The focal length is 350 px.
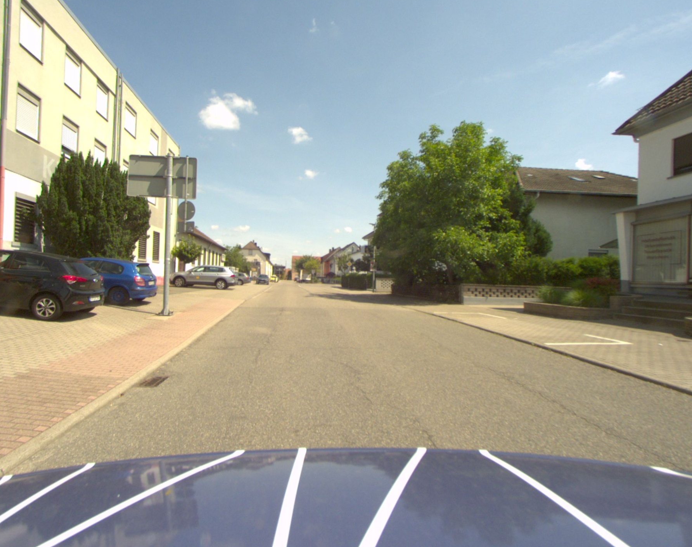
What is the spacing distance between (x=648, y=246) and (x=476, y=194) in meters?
8.06

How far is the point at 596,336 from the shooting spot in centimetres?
948

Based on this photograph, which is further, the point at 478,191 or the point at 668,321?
the point at 478,191

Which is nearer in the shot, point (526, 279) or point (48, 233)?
point (48, 233)

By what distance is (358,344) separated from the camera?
802 cm

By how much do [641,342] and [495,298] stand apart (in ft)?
31.3

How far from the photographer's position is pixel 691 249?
1291 cm

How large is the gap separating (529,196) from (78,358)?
23198mm

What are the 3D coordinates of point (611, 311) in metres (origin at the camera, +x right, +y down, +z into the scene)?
(7.88, 1.15, 11.83)

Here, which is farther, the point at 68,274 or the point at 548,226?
the point at 548,226

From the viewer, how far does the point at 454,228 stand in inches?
725

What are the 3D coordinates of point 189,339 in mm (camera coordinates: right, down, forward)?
(-3607, 1496, 7641)

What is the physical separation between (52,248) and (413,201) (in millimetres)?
18369

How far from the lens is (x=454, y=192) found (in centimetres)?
1884

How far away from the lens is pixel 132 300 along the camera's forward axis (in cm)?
1023

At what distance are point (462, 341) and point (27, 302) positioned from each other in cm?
989

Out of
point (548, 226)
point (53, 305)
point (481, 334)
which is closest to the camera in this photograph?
point (53, 305)

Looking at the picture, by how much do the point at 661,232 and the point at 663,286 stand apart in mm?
1870

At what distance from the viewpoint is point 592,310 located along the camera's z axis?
39.4 feet

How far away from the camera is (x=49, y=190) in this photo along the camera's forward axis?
1209cm

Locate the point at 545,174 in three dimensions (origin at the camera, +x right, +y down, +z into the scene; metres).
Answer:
(13.18, -6.69, 25.78)

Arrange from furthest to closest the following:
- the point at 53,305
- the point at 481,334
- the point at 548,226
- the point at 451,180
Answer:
the point at 548,226, the point at 451,180, the point at 481,334, the point at 53,305

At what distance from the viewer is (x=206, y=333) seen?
829 centimetres
